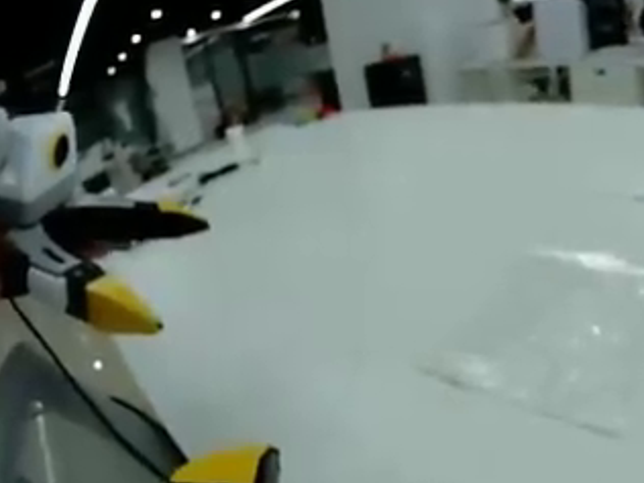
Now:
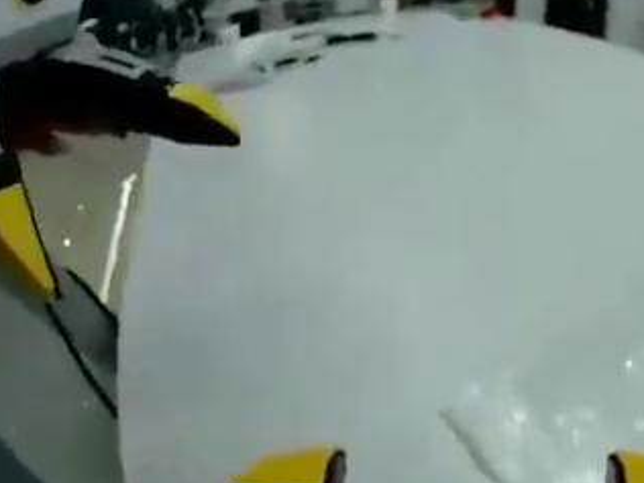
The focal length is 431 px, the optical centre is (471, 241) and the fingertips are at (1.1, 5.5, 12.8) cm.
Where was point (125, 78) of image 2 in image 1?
[124, 209]
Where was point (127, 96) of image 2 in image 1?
[129, 222]
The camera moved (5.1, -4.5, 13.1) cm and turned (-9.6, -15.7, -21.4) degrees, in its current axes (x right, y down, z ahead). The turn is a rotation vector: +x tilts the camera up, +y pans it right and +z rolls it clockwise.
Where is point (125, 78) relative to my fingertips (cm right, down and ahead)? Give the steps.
In image 1: (124, 209)
Lens distortion: too large to triangulate
Depth: about 17.0 cm
Right of the camera: about -19.5 cm
Down from the camera: about -9.2 cm
From the fingertips = (right, down, depth) - fingertips = (-19.5, -9.2, 17.0) - (1.1, 5.5, 12.8) = (-20.6, -14.7, 4.2) cm
Between the fingers? no
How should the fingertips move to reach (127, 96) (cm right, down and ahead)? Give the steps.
In image 1: (129, 222)
Lens distortion: too large to triangulate
Depth: about 17.3 cm
Right of the camera: about -19.3 cm
Down from the camera: about -8.1 cm
From the fingertips = (right, down, depth) - fingertips = (-19.3, -8.1, 17.3) - (1.1, 5.5, 12.8) = (-20.4, -13.6, 4.5) cm
Between the fingers? no
